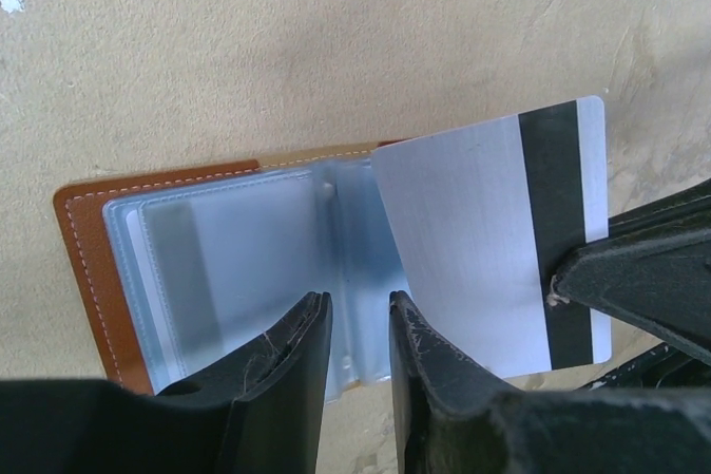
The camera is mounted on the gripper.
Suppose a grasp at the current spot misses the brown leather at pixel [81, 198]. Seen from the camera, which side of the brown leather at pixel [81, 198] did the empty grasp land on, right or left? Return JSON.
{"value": "right"}
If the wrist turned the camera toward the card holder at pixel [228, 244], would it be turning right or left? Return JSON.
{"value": "left"}
